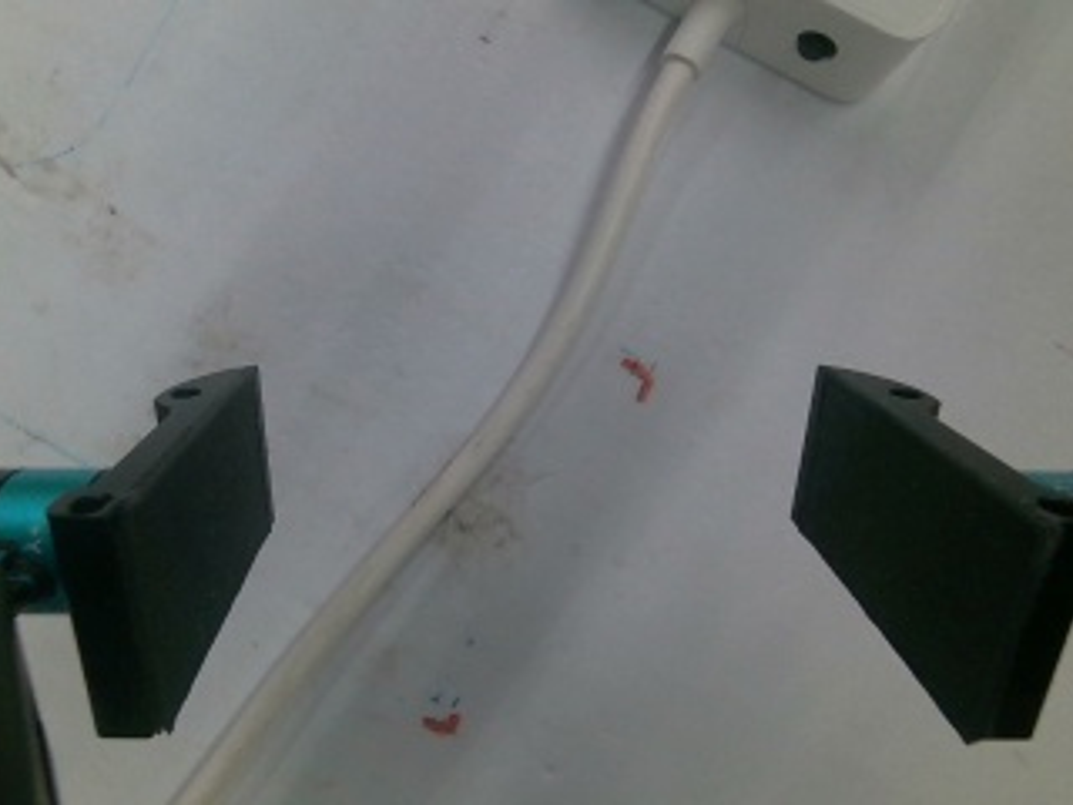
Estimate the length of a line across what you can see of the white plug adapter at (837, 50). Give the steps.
Actual size ≈ 3.9 cm
Edge pixels: (736, 50), (913, 50)
Size in the image = 913 − 736 = 177 px
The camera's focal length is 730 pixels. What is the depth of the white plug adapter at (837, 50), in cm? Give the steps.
Depth = focal length × actual size ÷ size in the image = 730 × 3.9 ÷ 177 = 16.1 cm
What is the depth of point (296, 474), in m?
0.182
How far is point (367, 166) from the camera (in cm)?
18.3
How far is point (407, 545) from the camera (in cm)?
17.8
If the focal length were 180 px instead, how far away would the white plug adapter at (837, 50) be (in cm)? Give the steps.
Depth = focal length × actual size ÷ size in the image = 180 × 3.9 ÷ 177 = 4.0 cm
